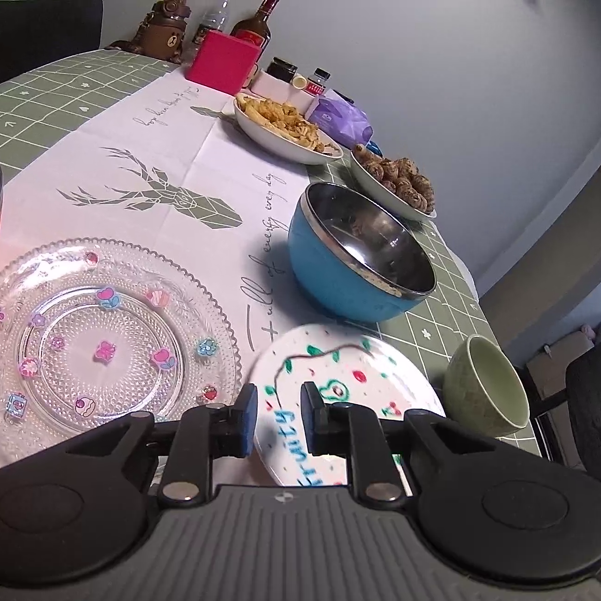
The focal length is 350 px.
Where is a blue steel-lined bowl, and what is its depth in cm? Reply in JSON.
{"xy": [344, 280], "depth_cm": 22.6}
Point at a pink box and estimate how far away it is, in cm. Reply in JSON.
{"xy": [223, 63], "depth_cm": 55.6}
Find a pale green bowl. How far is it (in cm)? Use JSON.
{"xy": [485, 397], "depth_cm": 22.5}
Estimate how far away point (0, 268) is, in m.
0.157
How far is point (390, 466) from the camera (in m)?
0.068
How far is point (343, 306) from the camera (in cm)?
24.6
